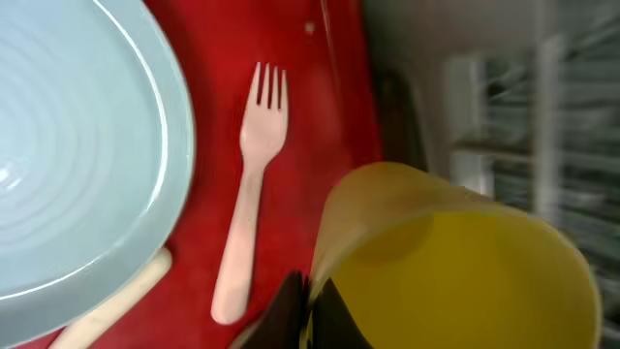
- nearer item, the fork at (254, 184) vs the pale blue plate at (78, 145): The pale blue plate.
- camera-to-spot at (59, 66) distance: 13cm.
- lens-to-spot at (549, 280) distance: 10cm.
